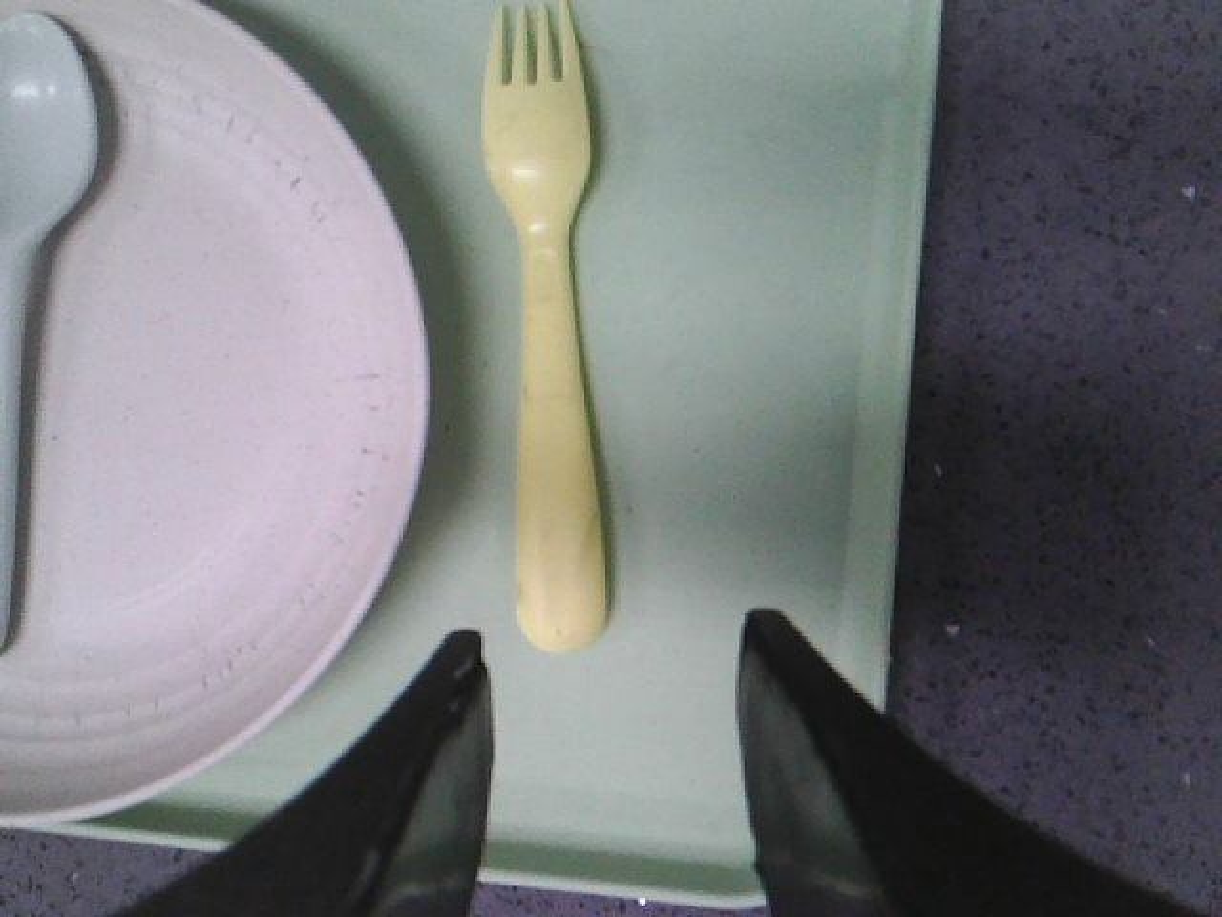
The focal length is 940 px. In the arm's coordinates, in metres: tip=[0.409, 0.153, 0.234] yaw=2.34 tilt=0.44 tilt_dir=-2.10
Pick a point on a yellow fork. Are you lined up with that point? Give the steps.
Yellow fork: at (537, 119)
Spot straight below the gripper: (685, 598)
Gap right in the image ~ -0.032 m
Gap up in the image ~ 0.115 m
Image right, in the arm's axes = (cos(yaw), sin(yaw)) = (cos(2.34), sin(2.34)) = (-0.696, 0.718)
Image up, in the arm's axes = (-sin(yaw), cos(yaw)) = (-0.718, -0.696)
Move = gap right * image right + gap up * image up = -0.032 * (-0.696, 0.718) + 0.115 * (-0.718, -0.696) = (-0.060, -0.103) m
Target = tip + move = (0.409, 0.153) + (-0.060, -0.103) = (0.349, 0.050) m
Length of the move = sqrt((-0.060)**2 + (-0.103)**2) = 0.119 m
Lined up (within 0.02 m)? 0.119 >= 0.02, so no
